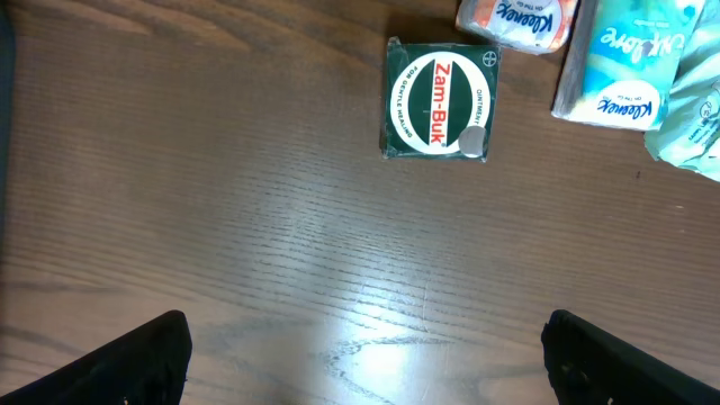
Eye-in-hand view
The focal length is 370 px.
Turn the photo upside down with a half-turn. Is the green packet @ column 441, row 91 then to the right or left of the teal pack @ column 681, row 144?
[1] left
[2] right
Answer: [2]
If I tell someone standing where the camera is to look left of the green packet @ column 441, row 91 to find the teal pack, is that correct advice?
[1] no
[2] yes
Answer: [1]
